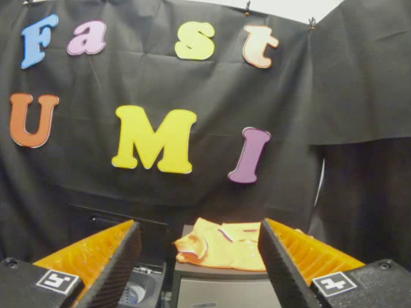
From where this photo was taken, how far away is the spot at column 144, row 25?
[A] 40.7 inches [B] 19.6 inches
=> A
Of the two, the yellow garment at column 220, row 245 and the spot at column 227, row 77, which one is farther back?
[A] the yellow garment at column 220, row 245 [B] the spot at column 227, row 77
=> B
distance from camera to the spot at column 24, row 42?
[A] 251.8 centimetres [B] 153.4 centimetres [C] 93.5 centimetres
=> C
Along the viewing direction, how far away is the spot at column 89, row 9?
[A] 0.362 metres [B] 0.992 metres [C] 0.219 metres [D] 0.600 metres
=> B
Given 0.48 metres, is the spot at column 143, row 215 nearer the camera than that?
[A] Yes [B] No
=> B
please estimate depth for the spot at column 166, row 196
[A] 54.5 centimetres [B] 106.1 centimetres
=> B
